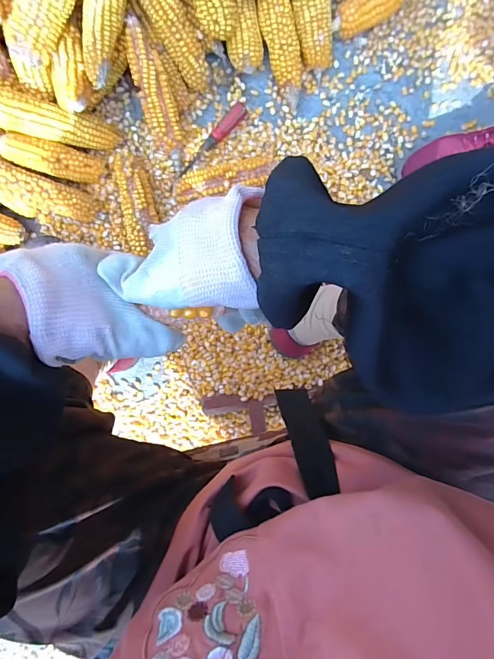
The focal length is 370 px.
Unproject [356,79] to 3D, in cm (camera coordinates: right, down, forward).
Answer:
(16.5, -37.5, 56.2)

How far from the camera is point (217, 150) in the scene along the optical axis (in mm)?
572

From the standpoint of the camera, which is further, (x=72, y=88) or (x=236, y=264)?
(x=72, y=88)

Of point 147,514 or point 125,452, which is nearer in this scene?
point 147,514

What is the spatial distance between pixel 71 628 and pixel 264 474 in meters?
0.172

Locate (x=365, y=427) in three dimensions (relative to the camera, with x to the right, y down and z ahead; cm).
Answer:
(9.7, 8.0, 30.5)

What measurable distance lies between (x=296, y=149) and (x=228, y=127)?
0.107 meters

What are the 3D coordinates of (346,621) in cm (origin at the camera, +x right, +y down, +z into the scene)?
(4.6, 13.6, 17.4)

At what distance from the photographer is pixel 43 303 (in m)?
0.201

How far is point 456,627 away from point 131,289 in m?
0.224

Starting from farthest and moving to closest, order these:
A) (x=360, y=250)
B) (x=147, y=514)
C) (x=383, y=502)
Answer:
(x=147, y=514) > (x=383, y=502) > (x=360, y=250)

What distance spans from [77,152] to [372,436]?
550 mm

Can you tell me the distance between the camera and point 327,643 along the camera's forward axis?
17.3 cm

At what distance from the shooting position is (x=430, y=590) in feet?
0.519

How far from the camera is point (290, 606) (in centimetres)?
19.1

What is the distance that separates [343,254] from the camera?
0.141m

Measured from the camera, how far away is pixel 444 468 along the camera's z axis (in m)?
0.276

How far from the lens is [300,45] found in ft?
1.718

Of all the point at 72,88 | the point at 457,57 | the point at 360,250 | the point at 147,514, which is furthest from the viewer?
the point at 457,57

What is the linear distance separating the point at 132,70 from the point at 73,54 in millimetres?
73

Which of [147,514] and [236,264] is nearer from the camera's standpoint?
[236,264]

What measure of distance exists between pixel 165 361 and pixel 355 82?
0.526m

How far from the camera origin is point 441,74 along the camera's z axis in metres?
0.561
